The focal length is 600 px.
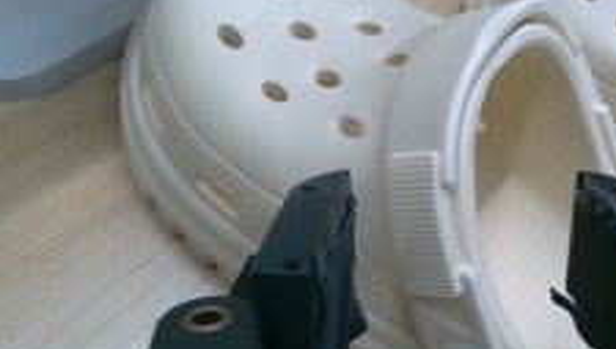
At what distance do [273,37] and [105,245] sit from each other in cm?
9.2

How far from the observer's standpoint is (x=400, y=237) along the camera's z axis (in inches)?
5.87

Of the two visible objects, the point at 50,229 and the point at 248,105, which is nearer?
the point at 248,105

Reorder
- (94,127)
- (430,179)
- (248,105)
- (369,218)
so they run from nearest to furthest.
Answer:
1. (430,179)
2. (369,218)
3. (248,105)
4. (94,127)

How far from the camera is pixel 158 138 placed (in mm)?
205

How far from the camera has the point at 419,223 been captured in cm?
14.4

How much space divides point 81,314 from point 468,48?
0.15m

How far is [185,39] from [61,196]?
7.5 cm

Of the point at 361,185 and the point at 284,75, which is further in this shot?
the point at 284,75

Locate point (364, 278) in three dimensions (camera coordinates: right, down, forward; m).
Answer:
(0.016, 0.030, 0.168)

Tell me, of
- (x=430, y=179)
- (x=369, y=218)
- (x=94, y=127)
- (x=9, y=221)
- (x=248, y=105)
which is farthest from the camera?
(x=94, y=127)

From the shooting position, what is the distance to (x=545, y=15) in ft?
0.54

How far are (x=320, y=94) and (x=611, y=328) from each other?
113mm

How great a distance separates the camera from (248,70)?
185 millimetres

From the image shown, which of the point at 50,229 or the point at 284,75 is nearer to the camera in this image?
the point at 284,75

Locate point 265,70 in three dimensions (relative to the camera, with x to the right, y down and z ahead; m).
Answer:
(-0.012, -0.031, 0.185)

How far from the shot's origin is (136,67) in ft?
0.71

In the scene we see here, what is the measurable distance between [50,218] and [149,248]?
34 millimetres

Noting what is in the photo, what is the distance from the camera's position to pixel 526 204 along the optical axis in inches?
8.28

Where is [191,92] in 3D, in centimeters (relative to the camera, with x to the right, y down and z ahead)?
(-3.4, -2.4, 18.9)

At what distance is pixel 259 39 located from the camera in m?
0.19

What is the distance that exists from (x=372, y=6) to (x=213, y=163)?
73 mm

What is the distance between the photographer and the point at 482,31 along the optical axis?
0.15m
